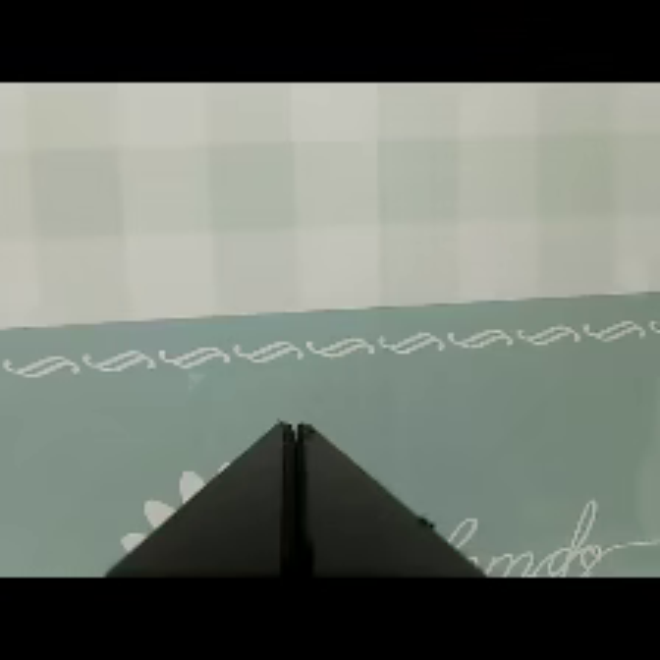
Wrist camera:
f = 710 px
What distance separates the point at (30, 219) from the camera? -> 316 millimetres.
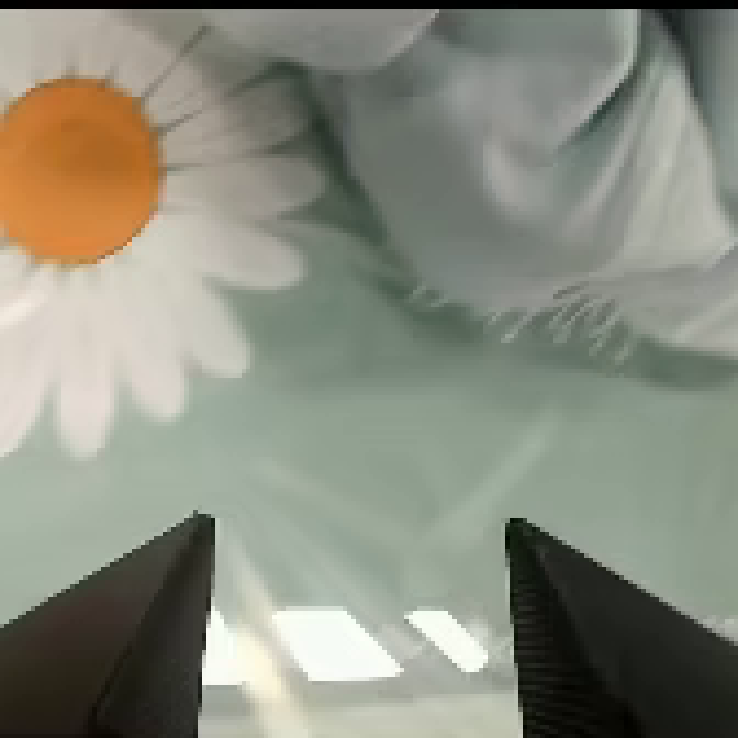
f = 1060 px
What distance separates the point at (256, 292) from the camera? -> 253 millimetres.
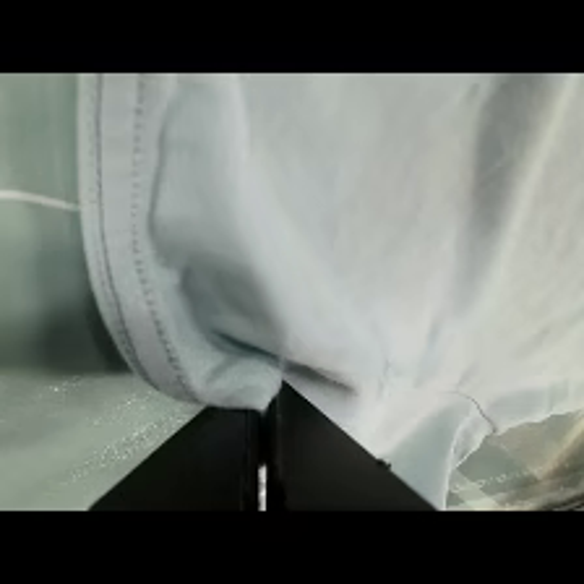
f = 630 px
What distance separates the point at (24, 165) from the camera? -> 98 millimetres.
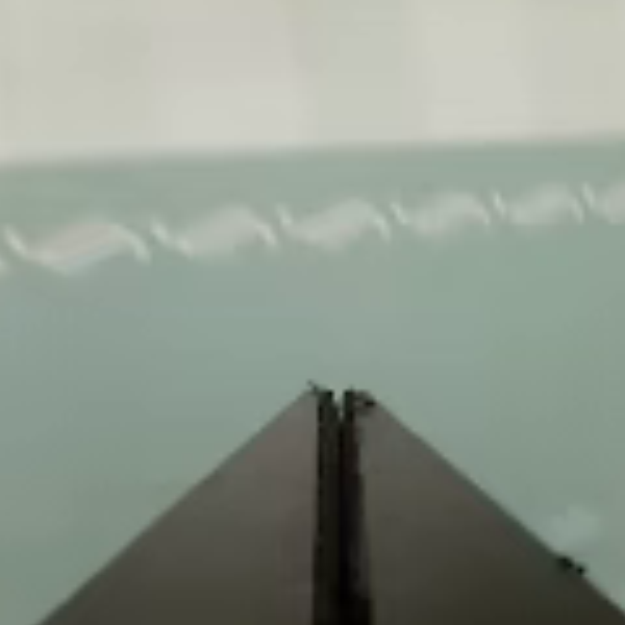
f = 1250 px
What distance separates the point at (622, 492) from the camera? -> 366 millimetres.
